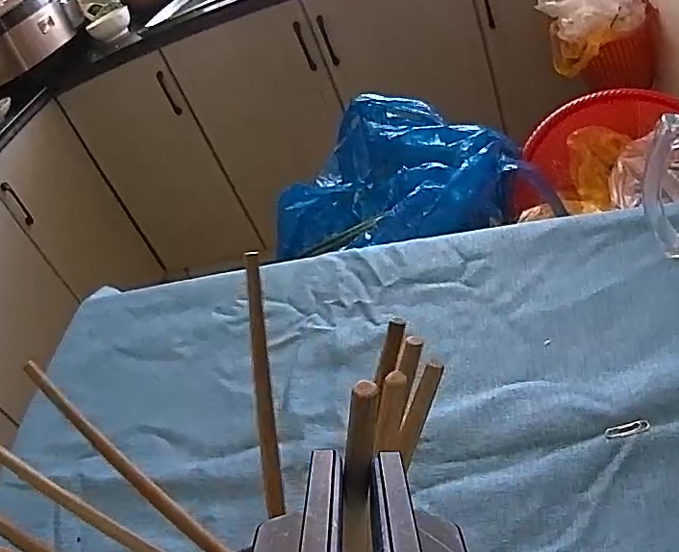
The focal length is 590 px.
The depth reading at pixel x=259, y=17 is 1.2 m.
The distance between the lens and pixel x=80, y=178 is 1.5 m.
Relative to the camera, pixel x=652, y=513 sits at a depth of 0.3 m.
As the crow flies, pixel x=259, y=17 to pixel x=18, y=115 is 0.6 m.
